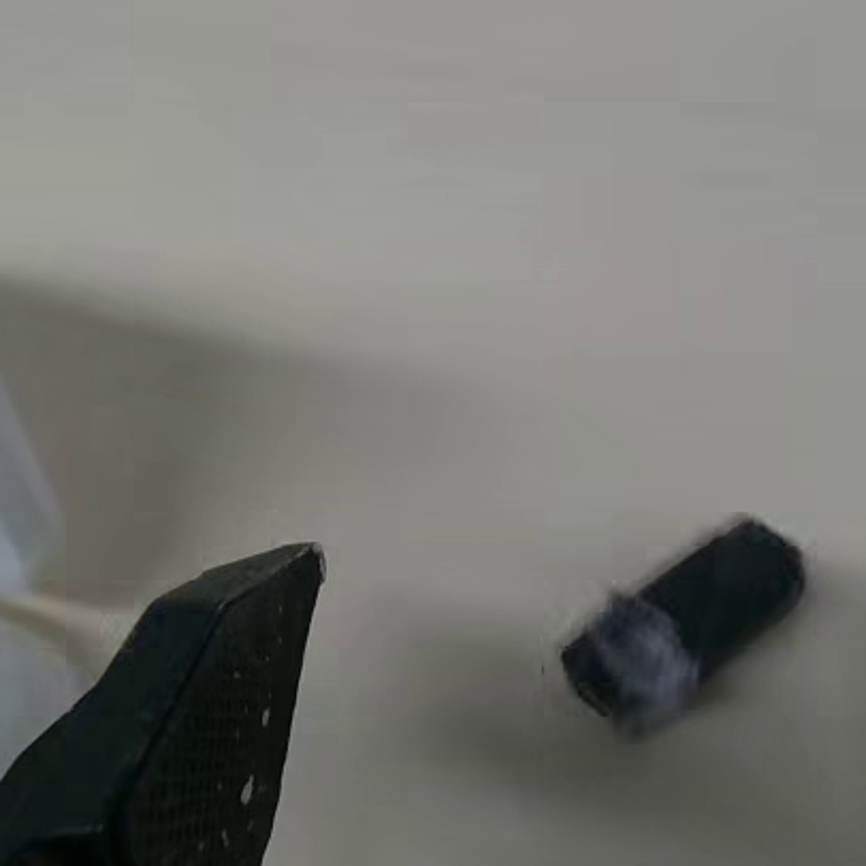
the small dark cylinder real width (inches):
0.7
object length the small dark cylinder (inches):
1.5
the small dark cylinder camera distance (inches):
4.8
